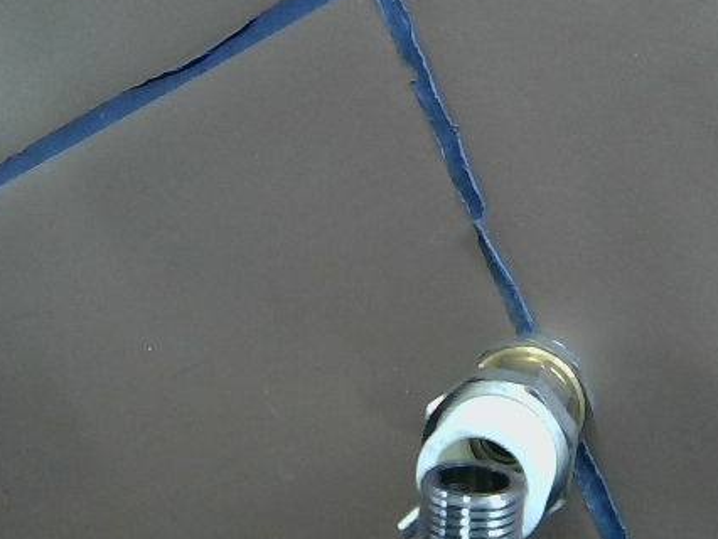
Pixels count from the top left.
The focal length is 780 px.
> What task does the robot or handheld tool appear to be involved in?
It seems to be handling or inspecting a metal plumbing-style fitting above a taped surface.
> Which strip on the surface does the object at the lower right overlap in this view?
It overlaps the ragged blue tape strip that runs down the right side.
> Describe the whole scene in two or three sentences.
A plain grey-brown surface is marked with two strips of blue tape, one of them with ragged edges. At the lower right is a shiny metal fitting with a white ring, a brass-coloured part and a threaded end.
> If you measured from the camera, would point (x=668, y=342) or point (x=59, y=118) be closer? Answer in a sentence.
The closer one is point (x=668, y=342).
> Pick the nearer of point (x=595, y=415) and point (x=538, y=484). Answer in a sentence.
Point (x=538, y=484) is nearer.
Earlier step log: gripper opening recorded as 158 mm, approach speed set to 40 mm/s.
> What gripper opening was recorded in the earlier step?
158 mm
> Can you tell how far point (x=700, y=138) is from the camera? Answer in a sentence.
I'd say 25.5 centimetres.
> Report the depth value at the spot located at (x=516, y=421). Tell me briefly.
Maybe 19.6 centimetres.
